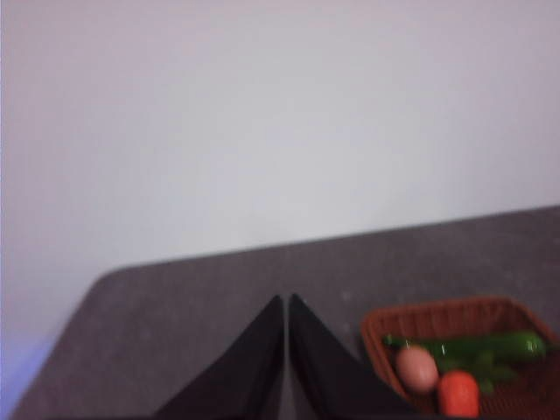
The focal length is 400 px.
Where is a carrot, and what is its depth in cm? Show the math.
Pixel: (458, 387)
Endpoints: (438, 393), (479, 393)
Size in the image = 479 - 438 = 41 px
True size ≈ 3.8 cm
Distance from the camera = focal length * true size / size in the image = 400 * 3.8 / 41 = 37.1 cm
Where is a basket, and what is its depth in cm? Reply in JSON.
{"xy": [529, 397], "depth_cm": 42.0}
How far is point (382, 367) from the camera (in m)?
0.417
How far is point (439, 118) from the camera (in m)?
0.753
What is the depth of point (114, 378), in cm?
52.5
